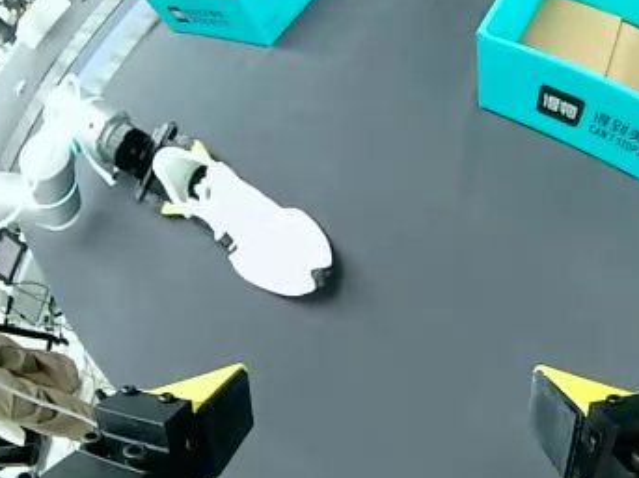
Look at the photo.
Prompt: What distance separates the sneaker at column 256, row 225 from the camera?
Response: 465 millimeters

Prompt: How far apart are the point at column 120, row 436 and the sneaker at column 256, row 225 in real space, point to point?
Response: 400 millimeters

Prompt: Need the camera-distance difference: the point at column 360, row 12 minus the point at column 120, row 436.
Response: 543 millimeters

Prompt: Distance of the point at column 310, row 201 from the lens?
Response: 530 millimeters

Prompt: What's the camera depth reading for the point at column 82, row 32?
Response: 1152 millimeters

Prompt: Is the point at column 423, row 93 located more distant from the camera compared to the point at column 323, row 398? Reply YES or NO.
Response: YES

